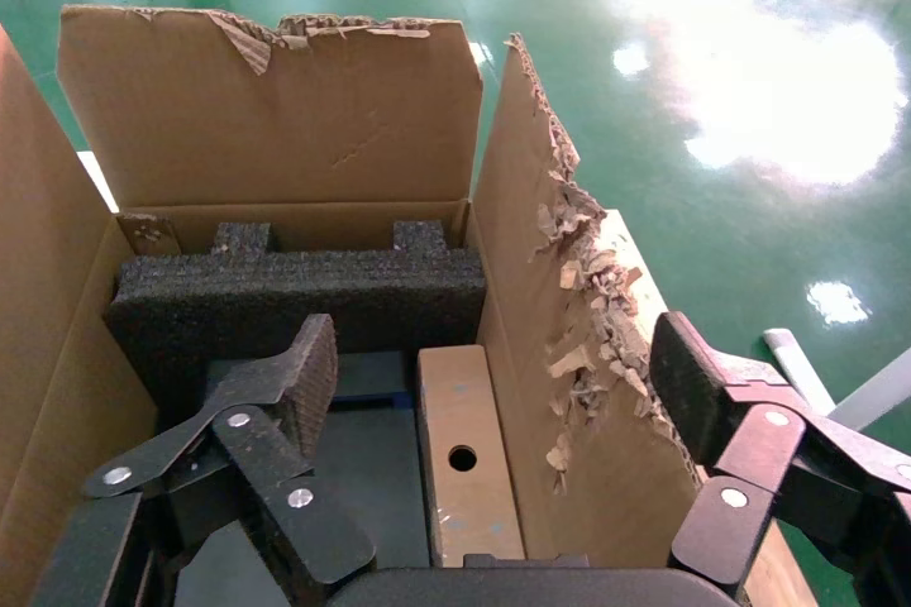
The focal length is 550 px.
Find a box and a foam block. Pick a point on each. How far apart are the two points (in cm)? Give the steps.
Box: at (295, 125), depth ≈ 39.8 cm
Foam block: at (218, 306), depth ≈ 40.3 cm
Gap across the image ≈ 14.3 cm
Depth gap = 40.3 − 39.8 = 0.5 cm
Distance = √(gap across the image² + depth gap²) = √(14.3² + 0.5²) = 14.3 cm
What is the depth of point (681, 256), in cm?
159.6
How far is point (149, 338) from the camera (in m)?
0.41
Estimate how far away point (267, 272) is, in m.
0.41
